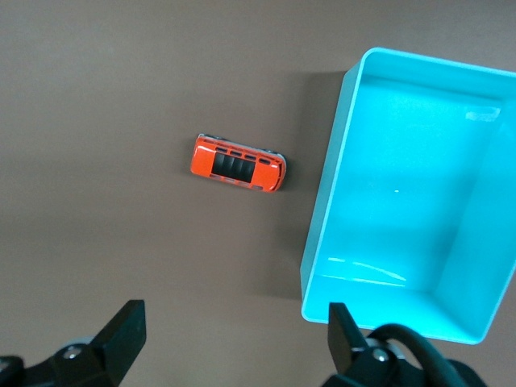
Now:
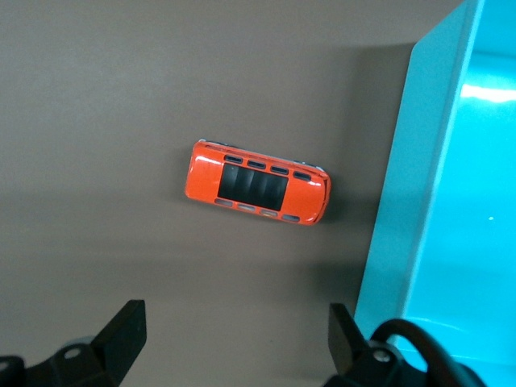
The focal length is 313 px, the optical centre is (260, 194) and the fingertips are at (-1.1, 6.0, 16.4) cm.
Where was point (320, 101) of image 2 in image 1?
[282, 108]
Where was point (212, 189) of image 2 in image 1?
[207, 168]
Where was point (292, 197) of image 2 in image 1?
[258, 175]
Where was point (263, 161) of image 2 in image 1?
[240, 151]
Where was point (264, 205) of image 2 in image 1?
[240, 179]
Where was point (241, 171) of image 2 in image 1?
[226, 157]
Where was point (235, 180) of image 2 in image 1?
[222, 162]
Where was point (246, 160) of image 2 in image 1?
[229, 151]
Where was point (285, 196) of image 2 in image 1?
[253, 174]
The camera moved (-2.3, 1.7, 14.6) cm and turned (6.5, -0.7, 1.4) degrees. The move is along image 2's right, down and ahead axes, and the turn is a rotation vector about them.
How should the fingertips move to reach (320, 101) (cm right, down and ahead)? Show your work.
Match in image 1: (282, 108)
Lens distortion: small
Corrected for the turn = (282, 108) rotated by (-6.5, 0.7, -1.4) degrees = (284, 145)
Disparity in y = 145 − 101 = 44 px
Pixels from centre = 145 − 194 = -49 px
Depth = (focal length × move down − pixels from centre × move ahead) ÷ disparity = (313 × 1.7 − (-49) × 14.6) ÷ 44 = (532.1 − (-715.4)) ÷ 44 = 1247.5 ÷ 44 = 28.4 cm
Right of the camera = (x − centre x) × depth ÷ focal length = (320 − 260) × 28.4 ÷ 313 = 5.4 cm
Down from the camera = (y − centre y) × depth ÷ focal length = (101 − 194) × 28.4 ÷ 313 = -8.4 cm
From the fingertips = (right, down, depth) − fingertips = (5.4, -8.4, 28.4) − (-1.1, 6.0, 16.4) = (6.5, -14.4, 12.0) cm
Would closing now pinch that exact spot? no
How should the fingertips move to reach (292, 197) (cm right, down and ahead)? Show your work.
Match in image 1: (258, 175)
Lens distortion: small
Corrected for the turn = (258, 175) rotated by (-6.5, 0.7, -1.4) degrees = (262, 211)
Disparity in x = 262 − 292 = -30 px
Pixels from centre = 262 − 260 = 2 px
Depth = (focal length × move right − pixels from centre × move ahead) ÷ disparity = (313 × (-2.3) − 2 × 14.6) ÷ (-30) = (-719.9 − 29.2) ÷ (-30) = -749.1 ÷ (-30) = 25.0 cm
Right of the camera = (x − centre x) × depth ÷ focal length = (292 − 260) × 25.0 ÷ 313 = 2.6 cm
Down from the camera = (y − centre y) × depth ÷ focal length = (197 − 194) × 25.0 ÷ 313 = 0.2 cm
From the fingertips = (right, down, depth) − fingertips = (2.6, 0.2, 25.0) − (-1.1, 6.0, 16.4) = (3.7, -5.8, 8.6) cm
Would closing now pinch that exact spot? no
